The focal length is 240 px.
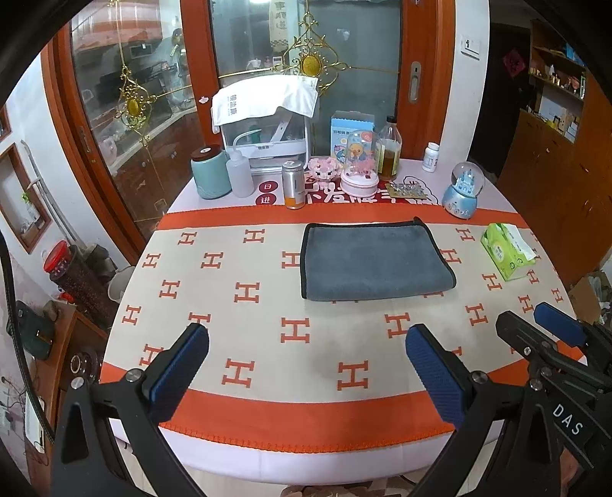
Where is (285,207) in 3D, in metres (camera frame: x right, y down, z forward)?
(-0.046, -0.128, 0.579)

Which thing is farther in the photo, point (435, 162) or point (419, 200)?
point (435, 162)

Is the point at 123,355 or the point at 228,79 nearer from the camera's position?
the point at 123,355

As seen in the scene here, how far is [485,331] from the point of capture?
332 millimetres

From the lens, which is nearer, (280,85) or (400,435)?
(400,435)

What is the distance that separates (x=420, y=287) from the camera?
0.388 m

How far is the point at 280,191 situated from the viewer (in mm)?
632

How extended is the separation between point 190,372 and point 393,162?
68.8cm

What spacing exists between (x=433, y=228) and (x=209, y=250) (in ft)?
1.743

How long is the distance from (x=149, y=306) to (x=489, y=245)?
0.779m

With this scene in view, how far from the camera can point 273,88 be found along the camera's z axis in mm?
493

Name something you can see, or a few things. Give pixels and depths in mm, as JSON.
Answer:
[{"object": "grey black-edged microfibre towel", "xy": [373, 260], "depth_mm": 443}]

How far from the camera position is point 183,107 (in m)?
0.661

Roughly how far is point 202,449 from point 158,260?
16.50 inches

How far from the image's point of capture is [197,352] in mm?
97

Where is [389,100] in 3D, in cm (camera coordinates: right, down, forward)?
(29.9, -55.3, 64.5)

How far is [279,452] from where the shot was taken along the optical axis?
0.241 meters

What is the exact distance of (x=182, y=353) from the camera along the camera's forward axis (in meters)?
0.083
